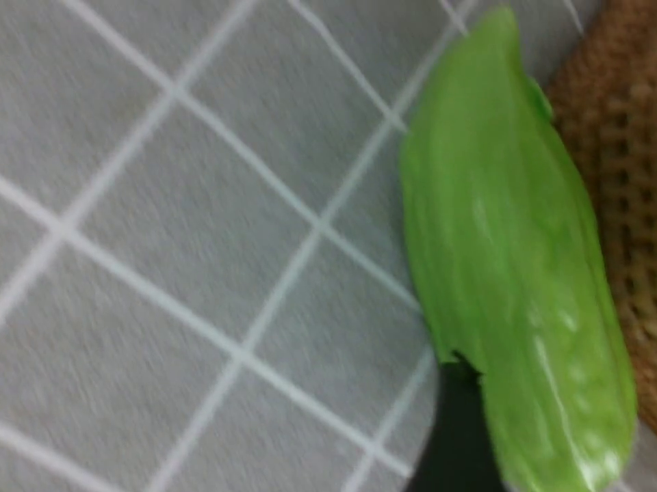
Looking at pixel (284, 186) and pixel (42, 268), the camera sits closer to pixel (42, 268).
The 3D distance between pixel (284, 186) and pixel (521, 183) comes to 0.067 m.
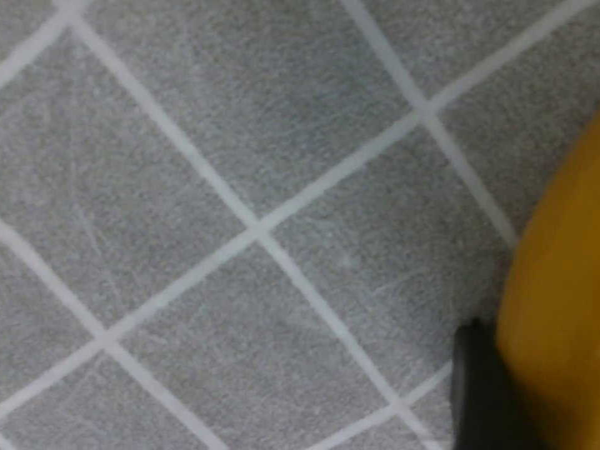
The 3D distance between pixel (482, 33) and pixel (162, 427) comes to 0.111 m.
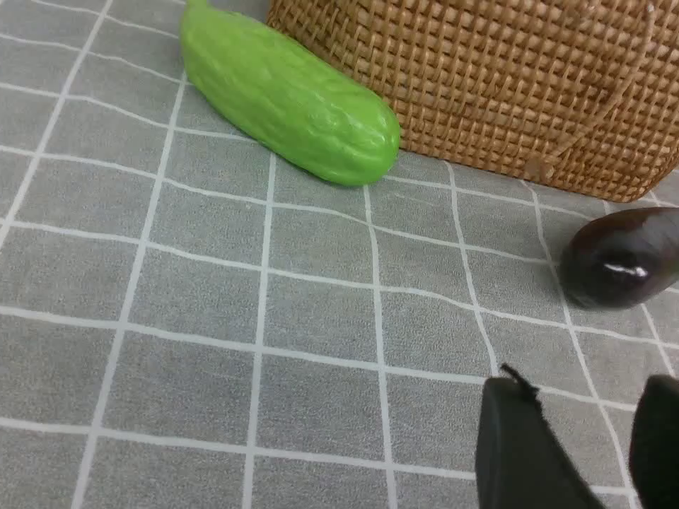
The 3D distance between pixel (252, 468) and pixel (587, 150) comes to 0.235 m.
